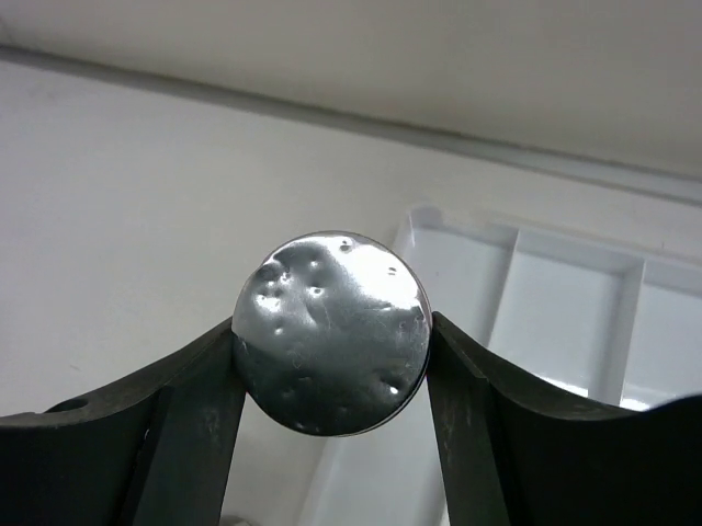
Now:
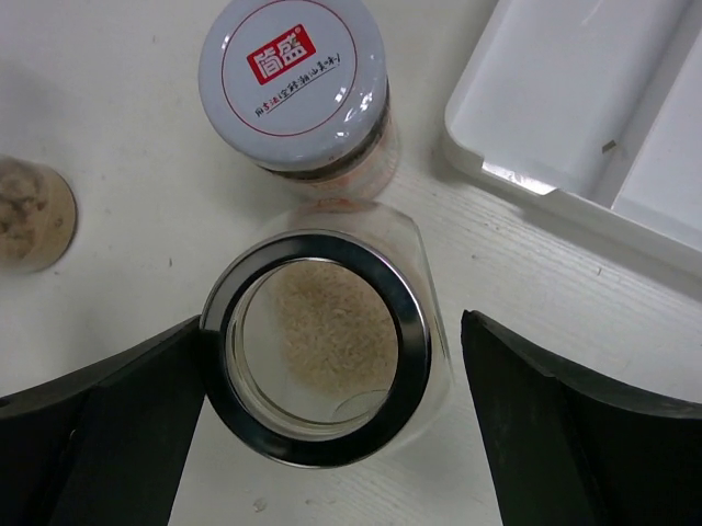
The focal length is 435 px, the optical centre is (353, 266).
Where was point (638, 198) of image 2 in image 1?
out of view
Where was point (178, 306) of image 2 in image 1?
out of view
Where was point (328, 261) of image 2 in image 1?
out of view
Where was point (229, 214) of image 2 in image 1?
out of view
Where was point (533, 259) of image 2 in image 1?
out of view
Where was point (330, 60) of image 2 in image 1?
out of view
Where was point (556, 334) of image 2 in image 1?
out of view
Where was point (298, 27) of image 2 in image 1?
out of view
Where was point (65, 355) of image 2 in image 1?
out of view
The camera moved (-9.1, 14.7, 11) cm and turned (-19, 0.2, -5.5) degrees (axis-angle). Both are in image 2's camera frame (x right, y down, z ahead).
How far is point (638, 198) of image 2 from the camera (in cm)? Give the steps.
Same point in image 1: out of view, so can't triangulate
Estimated depth ≈ 20.5 cm
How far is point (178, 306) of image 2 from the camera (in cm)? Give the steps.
Same point in image 1: out of view, so can't triangulate
Estimated depth ≈ 24.2 cm
